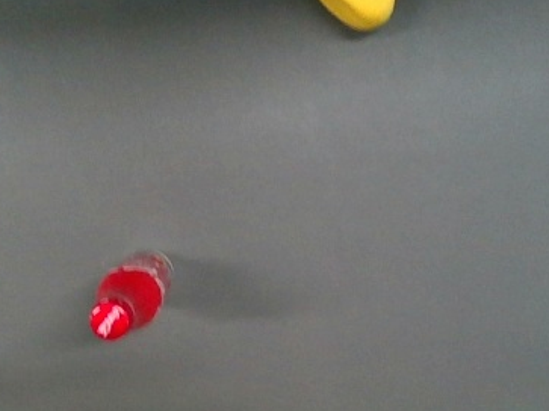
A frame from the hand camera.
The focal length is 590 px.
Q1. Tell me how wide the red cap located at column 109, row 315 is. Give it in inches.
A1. roughly 1.1 in

